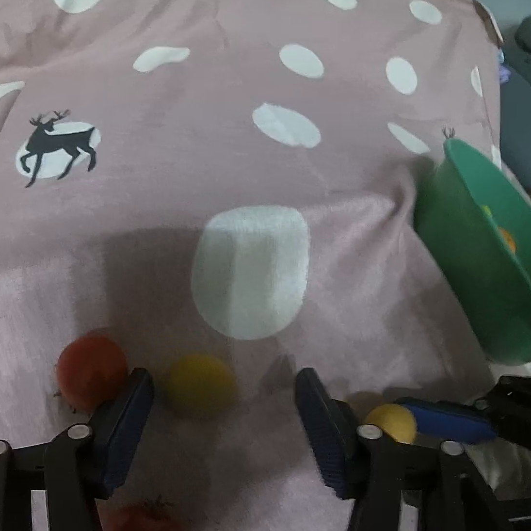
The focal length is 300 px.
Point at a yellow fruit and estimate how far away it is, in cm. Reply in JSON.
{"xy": [201, 384], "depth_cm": 10.8}
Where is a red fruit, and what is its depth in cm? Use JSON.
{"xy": [91, 370], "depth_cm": 9.6}
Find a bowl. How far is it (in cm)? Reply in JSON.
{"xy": [465, 236], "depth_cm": 13.6}
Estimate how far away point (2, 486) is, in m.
0.045
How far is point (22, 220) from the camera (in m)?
0.140
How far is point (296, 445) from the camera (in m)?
0.120
